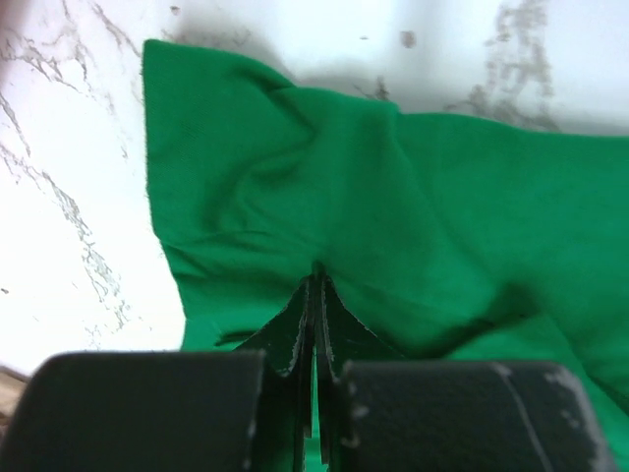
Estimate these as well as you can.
What's the camera's distance to pixel <431, 101>? (Unit: cm) A rough figure will do.
12
Locate the cloth and estimate the distance from the camera (cm).
<443, 216>, 13 centimeters
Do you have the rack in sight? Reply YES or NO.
NO
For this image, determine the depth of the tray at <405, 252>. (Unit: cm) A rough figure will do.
No tray in view
Depth estimate for pixel <436, 55>, please. (Unit: cm) A rough figure will do.
12
